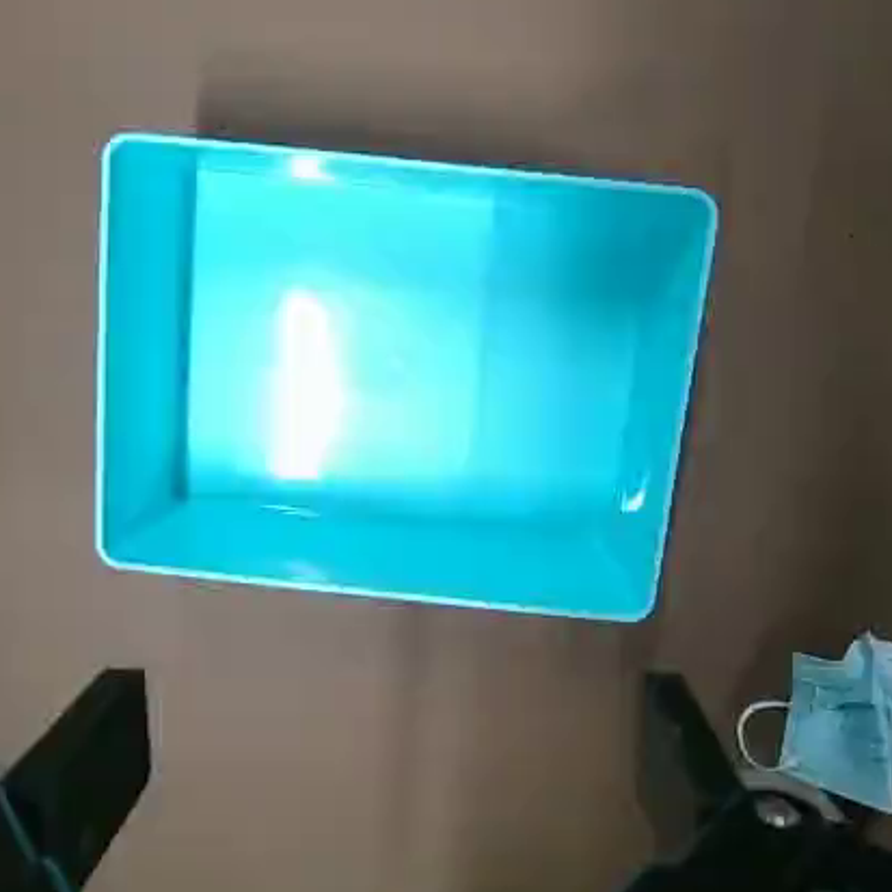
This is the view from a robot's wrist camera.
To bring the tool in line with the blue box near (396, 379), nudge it left.
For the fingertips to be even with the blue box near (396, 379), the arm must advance 40 cm.
